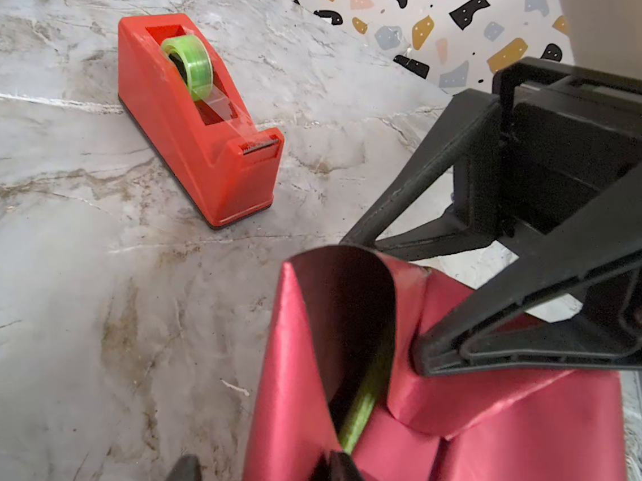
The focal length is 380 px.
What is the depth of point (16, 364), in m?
0.203
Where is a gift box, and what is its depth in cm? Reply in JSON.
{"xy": [529, 472], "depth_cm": 13.4}
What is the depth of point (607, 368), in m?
0.121
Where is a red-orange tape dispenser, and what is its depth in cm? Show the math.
Position in the image: (184, 158)
Edges: (152, 143), (234, 85)
Span in the image = sqrt((234 - 152)**2 + (143 - 85)**2) = 100 px
Physical span ~ 7.6 cm
Distance = focal length * physical span / span in the image = 380 * 7.6 / 100 = 28.9 cm
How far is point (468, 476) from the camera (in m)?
0.135
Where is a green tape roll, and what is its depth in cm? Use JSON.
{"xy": [193, 62], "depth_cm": 26.3}
